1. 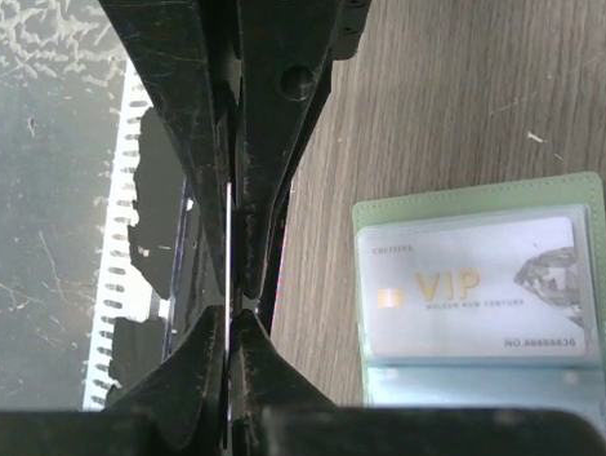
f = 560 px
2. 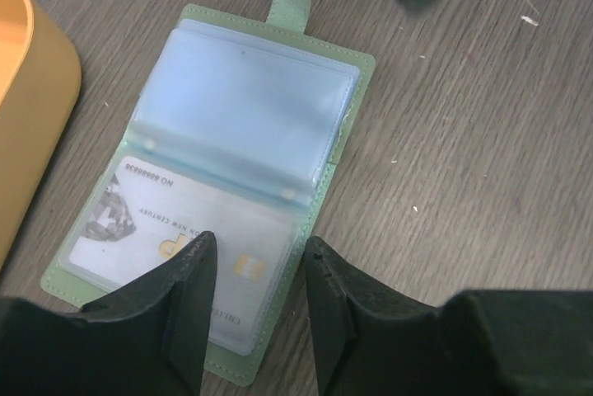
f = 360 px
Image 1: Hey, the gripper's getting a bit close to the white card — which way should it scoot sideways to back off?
Left
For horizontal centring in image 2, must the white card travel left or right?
Right
